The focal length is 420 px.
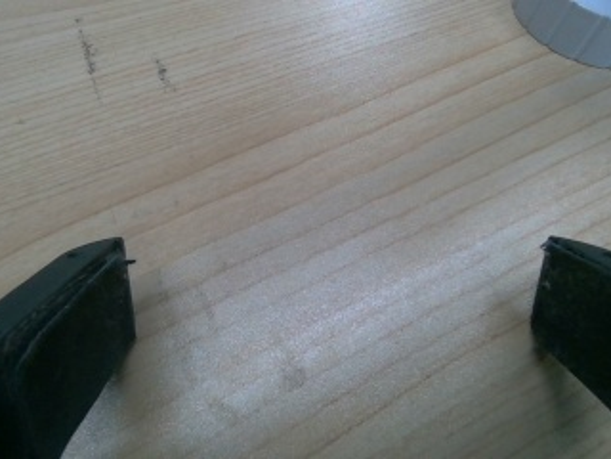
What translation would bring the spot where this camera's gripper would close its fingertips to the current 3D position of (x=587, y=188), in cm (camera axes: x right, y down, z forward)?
(7.3, -1.9, 0.2)

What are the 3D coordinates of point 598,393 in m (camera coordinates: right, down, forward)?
(0.053, 0.029, 0.076)

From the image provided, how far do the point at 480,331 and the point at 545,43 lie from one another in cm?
10.4

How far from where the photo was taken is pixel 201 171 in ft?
0.379

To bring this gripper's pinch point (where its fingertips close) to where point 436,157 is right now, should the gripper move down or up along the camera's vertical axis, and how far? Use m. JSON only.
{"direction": "up", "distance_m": 0.028}

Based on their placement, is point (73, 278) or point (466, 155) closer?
point (73, 278)

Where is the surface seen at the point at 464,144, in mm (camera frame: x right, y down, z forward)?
(46, -25, 122)

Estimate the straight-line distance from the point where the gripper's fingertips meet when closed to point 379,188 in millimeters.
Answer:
24

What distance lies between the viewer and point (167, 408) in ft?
0.289

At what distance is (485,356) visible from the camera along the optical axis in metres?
0.095

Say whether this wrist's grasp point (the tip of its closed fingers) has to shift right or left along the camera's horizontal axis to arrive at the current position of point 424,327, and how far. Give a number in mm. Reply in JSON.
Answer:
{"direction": "right", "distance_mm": 23}

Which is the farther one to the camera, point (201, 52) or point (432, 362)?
point (201, 52)

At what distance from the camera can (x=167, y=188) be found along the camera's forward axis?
113 millimetres

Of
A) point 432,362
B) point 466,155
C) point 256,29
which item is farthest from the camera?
point 256,29

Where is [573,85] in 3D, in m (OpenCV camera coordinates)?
(0.084, -0.045, 0.133)

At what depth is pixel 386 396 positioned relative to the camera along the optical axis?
91 millimetres

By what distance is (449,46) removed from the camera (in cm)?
14.0

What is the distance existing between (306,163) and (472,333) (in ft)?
0.200

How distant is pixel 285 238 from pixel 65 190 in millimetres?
63

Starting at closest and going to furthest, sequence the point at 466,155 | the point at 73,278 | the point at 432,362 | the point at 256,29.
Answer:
the point at 73,278, the point at 432,362, the point at 466,155, the point at 256,29

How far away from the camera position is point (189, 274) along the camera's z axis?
10.2cm

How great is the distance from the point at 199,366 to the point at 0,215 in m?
0.069

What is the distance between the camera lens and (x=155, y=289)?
100 millimetres

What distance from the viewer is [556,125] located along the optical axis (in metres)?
0.126

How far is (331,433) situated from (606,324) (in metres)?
0.055

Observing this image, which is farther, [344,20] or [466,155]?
[344,20]

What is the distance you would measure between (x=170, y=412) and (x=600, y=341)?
0.084 meters
